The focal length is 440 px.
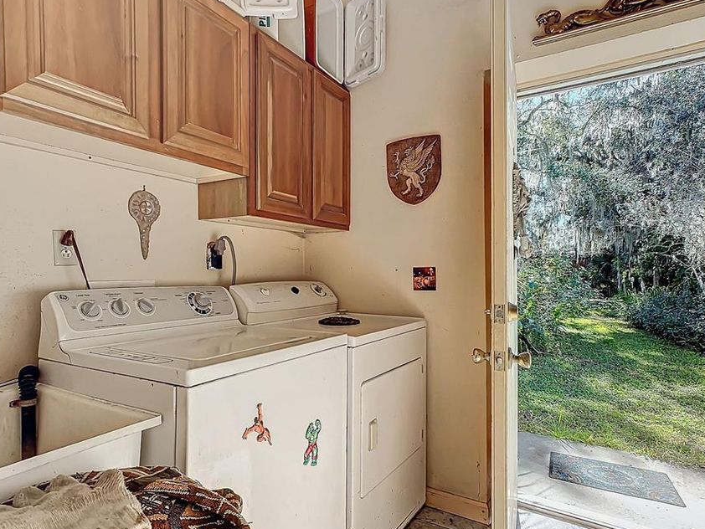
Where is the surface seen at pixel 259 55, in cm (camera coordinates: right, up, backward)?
(-37, 83, -174)

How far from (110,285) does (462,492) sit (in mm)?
1765

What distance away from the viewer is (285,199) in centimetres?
187

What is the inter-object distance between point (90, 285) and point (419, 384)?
4.67 feet

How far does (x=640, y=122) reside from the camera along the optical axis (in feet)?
6.06

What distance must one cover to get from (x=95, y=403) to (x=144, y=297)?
0.50m

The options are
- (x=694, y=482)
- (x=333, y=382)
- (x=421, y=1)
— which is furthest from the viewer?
(x=421, y=1)

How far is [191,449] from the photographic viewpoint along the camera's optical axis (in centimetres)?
99

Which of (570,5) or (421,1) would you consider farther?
(421,1)

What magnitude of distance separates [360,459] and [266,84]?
4.89 feet

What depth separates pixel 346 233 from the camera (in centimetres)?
238

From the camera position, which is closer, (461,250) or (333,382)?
(333,382)

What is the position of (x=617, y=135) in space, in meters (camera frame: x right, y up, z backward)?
(1.12, 0.55, -1.90)

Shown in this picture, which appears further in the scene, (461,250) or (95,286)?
(461,250)

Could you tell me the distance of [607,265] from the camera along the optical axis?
75.4 inches

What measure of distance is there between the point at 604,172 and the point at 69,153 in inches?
82.2

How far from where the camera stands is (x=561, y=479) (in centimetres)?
203

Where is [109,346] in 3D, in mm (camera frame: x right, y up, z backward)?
(-736, -250, -1311)

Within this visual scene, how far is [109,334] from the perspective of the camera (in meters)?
1.37

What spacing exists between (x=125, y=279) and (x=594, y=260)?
1.93 metres

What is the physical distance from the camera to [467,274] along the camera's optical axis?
6.71 feet

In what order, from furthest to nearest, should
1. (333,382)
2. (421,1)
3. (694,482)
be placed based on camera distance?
(421,1), (694,482), (333,382)

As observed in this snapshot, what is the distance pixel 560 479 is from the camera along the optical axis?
2.03m
